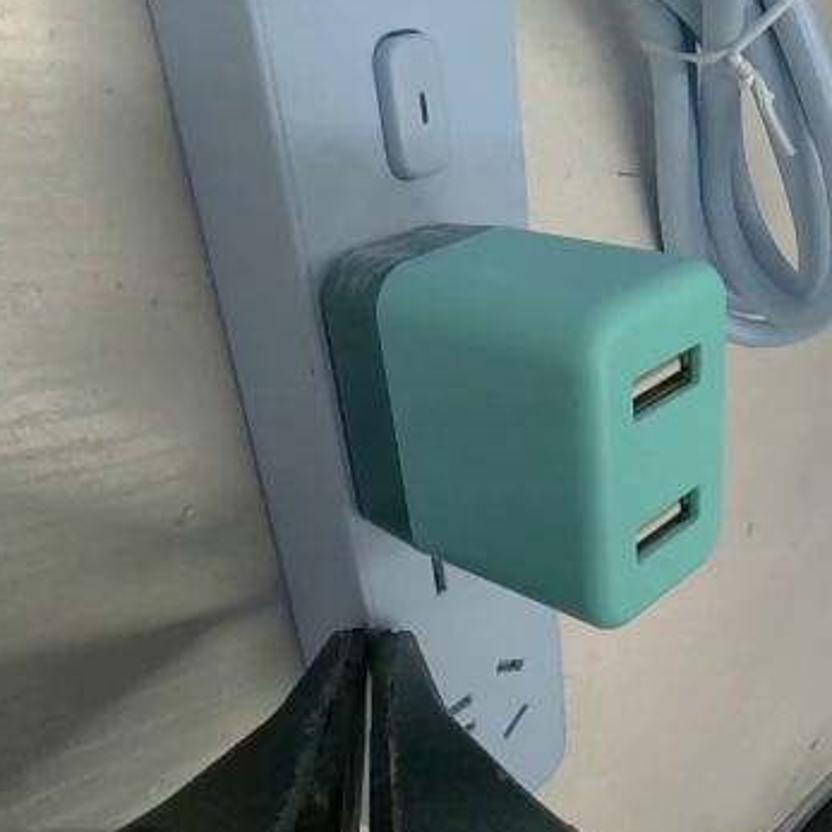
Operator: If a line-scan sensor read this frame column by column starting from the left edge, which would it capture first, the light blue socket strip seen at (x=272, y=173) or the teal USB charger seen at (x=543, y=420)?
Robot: The light blue socket strip.
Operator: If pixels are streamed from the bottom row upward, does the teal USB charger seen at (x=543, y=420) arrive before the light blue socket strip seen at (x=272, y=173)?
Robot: Yes.
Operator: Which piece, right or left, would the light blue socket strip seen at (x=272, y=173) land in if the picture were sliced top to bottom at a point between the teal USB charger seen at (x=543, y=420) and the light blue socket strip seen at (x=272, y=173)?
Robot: Left.
